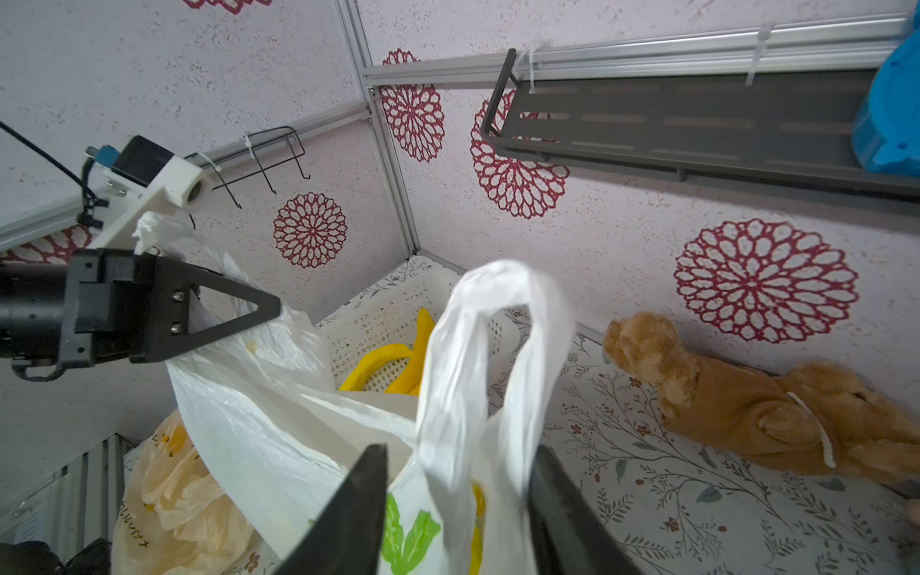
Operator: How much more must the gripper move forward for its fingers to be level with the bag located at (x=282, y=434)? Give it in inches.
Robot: 3.4 in
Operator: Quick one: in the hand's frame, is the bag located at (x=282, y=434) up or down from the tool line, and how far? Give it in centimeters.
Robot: 9.3 cm down
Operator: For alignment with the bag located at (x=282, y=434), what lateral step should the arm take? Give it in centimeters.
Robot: 11.7 cm to the left
